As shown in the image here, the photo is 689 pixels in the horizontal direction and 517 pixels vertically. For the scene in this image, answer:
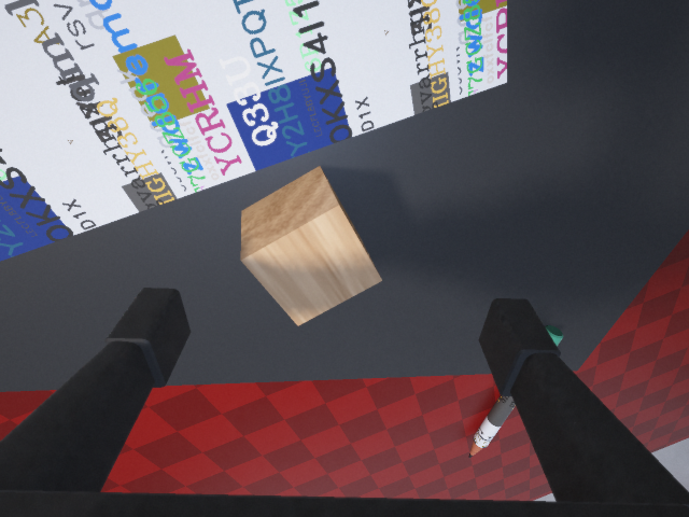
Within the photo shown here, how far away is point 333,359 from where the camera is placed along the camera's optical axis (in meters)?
0.212

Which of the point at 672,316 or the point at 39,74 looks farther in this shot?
the point at 672,316

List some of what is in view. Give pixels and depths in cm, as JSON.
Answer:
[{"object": "marker", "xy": [502, 409], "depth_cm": 26.9}, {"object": "block", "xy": [306, 248], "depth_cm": 12.3}]

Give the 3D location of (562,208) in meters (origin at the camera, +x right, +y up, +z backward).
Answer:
(0.112, 0.026, -0.188)

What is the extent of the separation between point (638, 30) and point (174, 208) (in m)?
0.197

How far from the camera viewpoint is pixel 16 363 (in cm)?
16.6

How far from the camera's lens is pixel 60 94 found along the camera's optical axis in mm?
116

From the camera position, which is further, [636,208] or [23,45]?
[636,208]

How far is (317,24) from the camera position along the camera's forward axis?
12.1cm

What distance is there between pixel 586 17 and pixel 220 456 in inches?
11.80

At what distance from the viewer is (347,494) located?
312 millimetres

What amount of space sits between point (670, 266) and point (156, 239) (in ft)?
0.989

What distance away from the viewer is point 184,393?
202 mm

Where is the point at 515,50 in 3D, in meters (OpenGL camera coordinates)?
(0.065, 0.079, -0.139)

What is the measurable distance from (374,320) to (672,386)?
0.328 meters

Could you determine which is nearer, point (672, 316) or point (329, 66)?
point (329, 66)

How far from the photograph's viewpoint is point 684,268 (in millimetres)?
242

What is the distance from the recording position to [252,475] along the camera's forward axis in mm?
263
